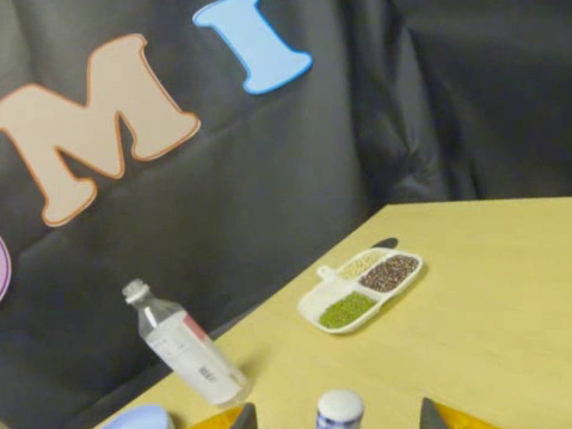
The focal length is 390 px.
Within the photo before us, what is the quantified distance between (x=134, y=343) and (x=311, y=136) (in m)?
0.617

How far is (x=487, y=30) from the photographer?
0.677 metres

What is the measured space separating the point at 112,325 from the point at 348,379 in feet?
1.791

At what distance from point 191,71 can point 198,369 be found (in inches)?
26.33

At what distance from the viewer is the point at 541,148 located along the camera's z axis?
72.6cm

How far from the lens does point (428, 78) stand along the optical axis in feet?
2.870

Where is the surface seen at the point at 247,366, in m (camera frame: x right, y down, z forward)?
(-0.056, 0.227, 0.481)

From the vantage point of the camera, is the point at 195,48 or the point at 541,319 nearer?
the point at 541,319

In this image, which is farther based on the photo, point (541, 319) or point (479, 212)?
point (479, 212)

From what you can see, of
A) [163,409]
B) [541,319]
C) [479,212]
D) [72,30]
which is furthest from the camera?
[72,30]

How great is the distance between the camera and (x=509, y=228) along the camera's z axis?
447 mm

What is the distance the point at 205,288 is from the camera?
77.6cm

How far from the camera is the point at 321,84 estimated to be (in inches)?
32.78

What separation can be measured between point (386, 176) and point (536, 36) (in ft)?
1.644

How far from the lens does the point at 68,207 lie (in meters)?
0.679

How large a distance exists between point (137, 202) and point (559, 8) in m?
0.937

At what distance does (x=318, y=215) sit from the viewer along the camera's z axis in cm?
82.0

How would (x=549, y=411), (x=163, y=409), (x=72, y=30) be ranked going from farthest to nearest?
(x=72, y=30), (x=163, y=409), (x=549, y=411)

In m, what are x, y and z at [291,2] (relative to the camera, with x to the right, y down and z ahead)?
(-0.007, -0.593, 0.822)

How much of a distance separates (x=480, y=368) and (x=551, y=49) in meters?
0.724

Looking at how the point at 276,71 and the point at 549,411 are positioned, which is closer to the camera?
the point at 549,411

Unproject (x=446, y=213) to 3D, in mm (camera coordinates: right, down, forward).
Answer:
(264, -7, 612)

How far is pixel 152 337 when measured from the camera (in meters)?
0.392
